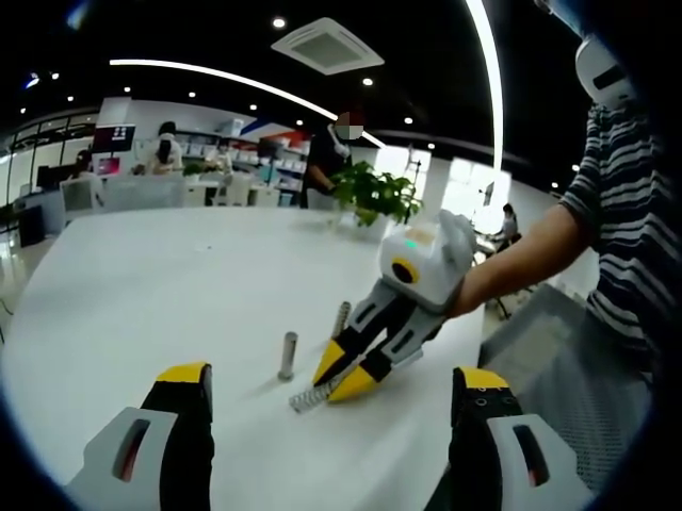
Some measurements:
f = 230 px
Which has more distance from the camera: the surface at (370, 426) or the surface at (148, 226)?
The surface at (148, 226).
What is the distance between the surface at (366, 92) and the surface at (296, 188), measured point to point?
2.76 metres.
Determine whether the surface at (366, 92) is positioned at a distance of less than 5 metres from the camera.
Yes.
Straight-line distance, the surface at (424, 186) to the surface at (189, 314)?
5.47 metres.
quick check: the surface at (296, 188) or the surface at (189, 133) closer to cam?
The surface at (189, 133).
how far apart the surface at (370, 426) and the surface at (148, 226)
0.80 metres.
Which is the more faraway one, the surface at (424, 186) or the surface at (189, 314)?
The surface at (424, 186).
